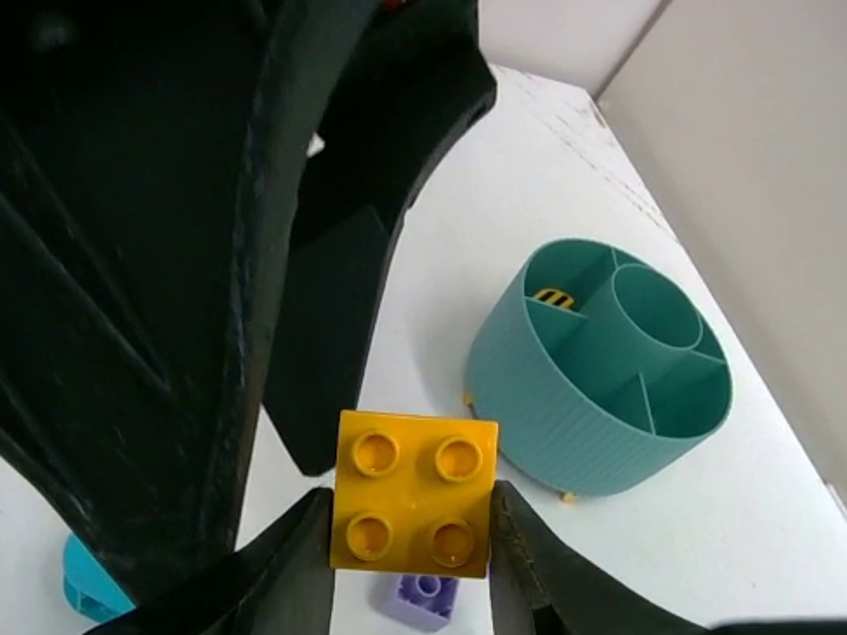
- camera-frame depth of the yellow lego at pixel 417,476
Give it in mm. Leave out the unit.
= 134
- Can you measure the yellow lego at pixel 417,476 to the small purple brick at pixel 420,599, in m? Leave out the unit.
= 0.22
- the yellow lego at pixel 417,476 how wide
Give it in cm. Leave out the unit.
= 3
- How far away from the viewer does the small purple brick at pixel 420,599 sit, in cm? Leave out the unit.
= 34
